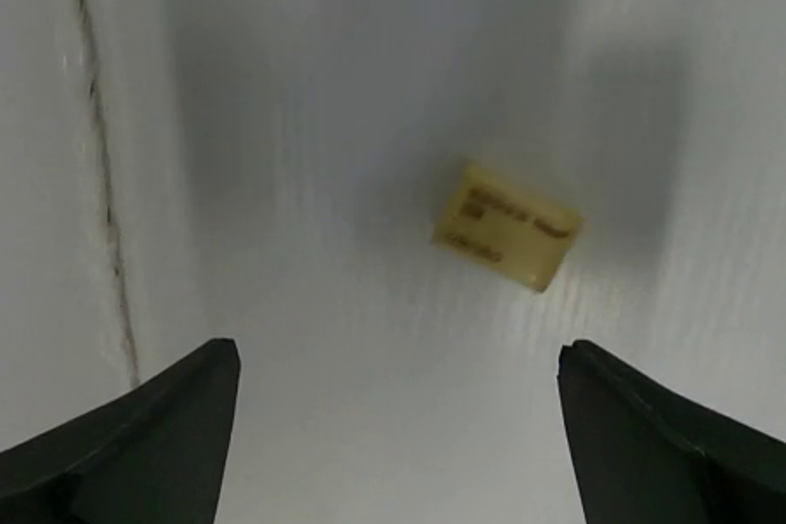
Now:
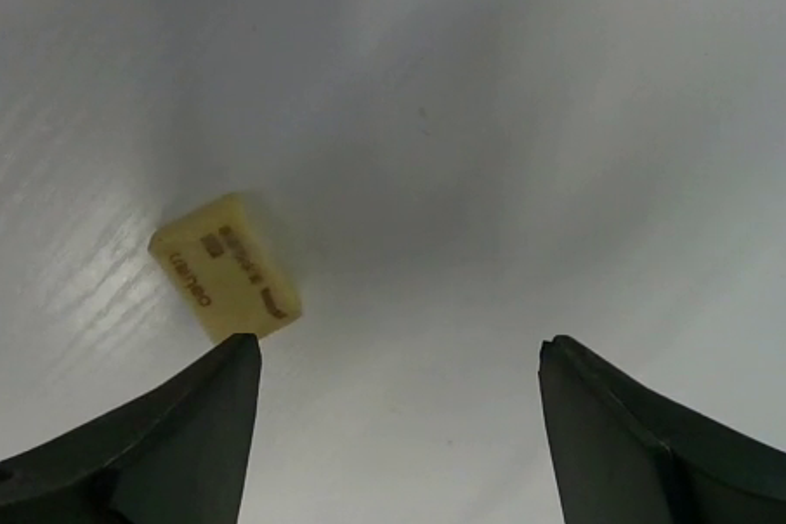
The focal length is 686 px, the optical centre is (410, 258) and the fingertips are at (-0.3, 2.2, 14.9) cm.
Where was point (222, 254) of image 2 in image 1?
[484, 213]
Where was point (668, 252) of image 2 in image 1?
out of view
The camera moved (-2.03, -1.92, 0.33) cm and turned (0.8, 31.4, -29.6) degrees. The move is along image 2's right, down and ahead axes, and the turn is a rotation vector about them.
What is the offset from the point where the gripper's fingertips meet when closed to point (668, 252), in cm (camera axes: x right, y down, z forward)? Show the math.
Match in image 1: out of view, so can't triangulate
Depth: about 18.9 cm
Right of the camera = (x - centre x) * depth / focal length = (668 - 410) * 18.9 / 686 = 7.1 cm
Down from the camera = (y - centre y) * depth / focal length = (252 - 258) * 18.9 / 686 = -0.2 cm
From the fingertips = (right, down, depth) - fingertips = (7.1, -0.2, 18.9) - (-0.3, 2.2, 14.9) = (7.4, -2.4, 4.0) cm
Would the fingertips close on that exact spot? no
